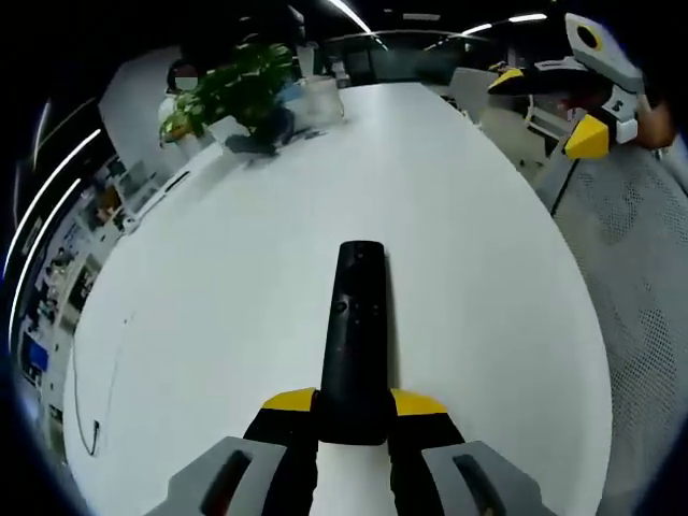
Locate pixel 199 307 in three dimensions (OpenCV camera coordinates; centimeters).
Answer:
(-17.1, 3.6, 20.5)

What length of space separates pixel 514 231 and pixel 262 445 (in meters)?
0.256

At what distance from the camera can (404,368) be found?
14.1 centimetres

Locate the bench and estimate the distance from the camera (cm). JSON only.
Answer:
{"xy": [237, 280], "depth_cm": 21.7}

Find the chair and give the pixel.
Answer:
(645, 323)

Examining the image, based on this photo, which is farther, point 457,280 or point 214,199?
point 214,199

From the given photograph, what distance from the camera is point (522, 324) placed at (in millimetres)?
137

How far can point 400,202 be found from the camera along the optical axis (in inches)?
9.52

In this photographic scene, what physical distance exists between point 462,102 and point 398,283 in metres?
1.341

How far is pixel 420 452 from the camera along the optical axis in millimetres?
55

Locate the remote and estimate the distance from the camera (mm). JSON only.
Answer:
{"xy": [354, 343], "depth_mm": 120}

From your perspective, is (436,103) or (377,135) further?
(436,103)

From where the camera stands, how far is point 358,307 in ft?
0.439

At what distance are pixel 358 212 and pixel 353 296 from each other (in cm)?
13.2

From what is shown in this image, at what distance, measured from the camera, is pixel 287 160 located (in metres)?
0.379

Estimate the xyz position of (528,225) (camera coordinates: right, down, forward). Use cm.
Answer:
(18.8, -5.4, 19.1)

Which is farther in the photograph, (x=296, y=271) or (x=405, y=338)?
(x=296, y=271)

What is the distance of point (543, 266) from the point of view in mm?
160

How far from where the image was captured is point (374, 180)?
0.279 meters

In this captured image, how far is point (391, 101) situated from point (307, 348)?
0.768m
